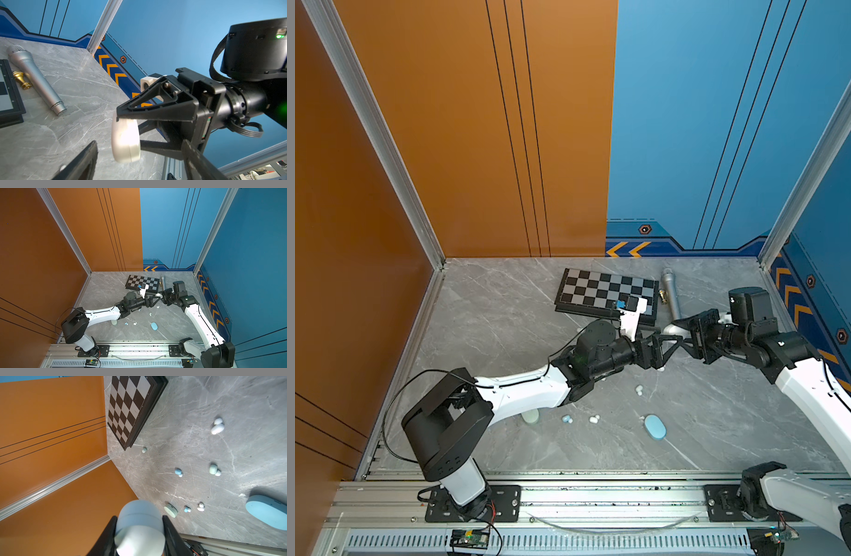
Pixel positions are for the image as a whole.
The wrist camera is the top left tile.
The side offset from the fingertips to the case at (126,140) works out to 12 millimeters left.
